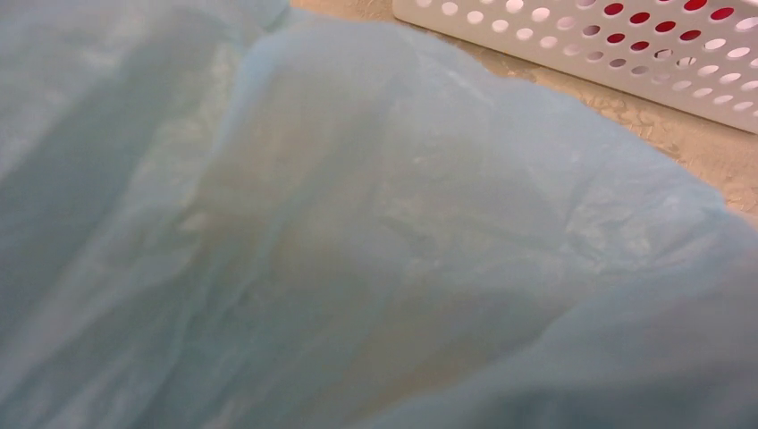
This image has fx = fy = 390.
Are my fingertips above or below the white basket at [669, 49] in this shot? Below.
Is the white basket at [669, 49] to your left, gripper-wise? No.
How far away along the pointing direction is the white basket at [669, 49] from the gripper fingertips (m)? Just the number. 0.122
